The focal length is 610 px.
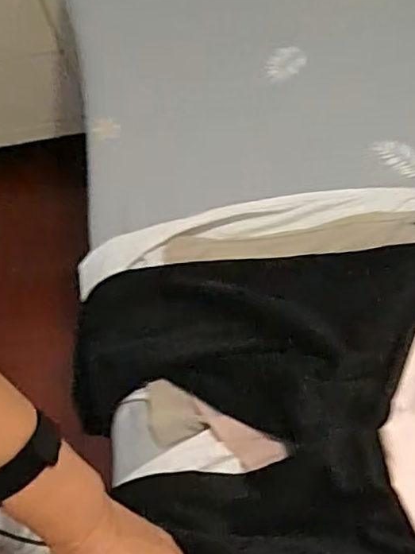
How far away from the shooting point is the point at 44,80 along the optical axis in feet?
4.42

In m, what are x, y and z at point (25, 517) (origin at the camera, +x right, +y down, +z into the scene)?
(-0.110, 0.151, 0.400)

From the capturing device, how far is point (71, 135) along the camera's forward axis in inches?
57.25

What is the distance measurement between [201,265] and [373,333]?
0.23 meters

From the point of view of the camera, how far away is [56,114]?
56.29 inches

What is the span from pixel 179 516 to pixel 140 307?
258mm

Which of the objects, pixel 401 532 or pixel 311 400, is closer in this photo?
pixel 401 532

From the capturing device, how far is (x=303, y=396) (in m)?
0.63

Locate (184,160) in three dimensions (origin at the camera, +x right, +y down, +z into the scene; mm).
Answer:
(-37, -240, 1350)

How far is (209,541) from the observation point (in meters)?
0.57

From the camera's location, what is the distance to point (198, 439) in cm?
63.2

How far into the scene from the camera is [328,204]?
78.0cm

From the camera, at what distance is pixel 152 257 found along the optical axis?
30.32 inches

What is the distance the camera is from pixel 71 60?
4.265ft

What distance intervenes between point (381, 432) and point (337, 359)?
100mm

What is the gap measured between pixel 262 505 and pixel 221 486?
0.149 feet

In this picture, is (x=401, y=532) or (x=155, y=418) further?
(x=155, y=418)

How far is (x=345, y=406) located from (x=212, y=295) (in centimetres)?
21.7

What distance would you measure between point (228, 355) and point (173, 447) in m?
0.12

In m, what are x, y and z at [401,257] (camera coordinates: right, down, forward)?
(0.231, -0.022, 0.695)
